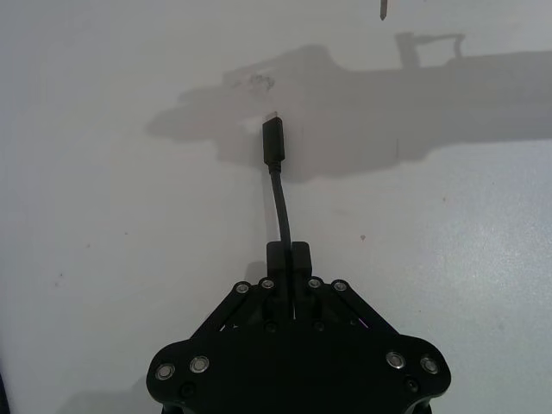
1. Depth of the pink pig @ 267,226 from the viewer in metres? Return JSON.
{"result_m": null}
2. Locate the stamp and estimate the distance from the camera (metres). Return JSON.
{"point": null, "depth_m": null}
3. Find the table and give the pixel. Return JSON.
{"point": [104, 216]}
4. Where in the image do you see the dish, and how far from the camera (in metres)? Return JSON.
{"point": null, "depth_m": null}
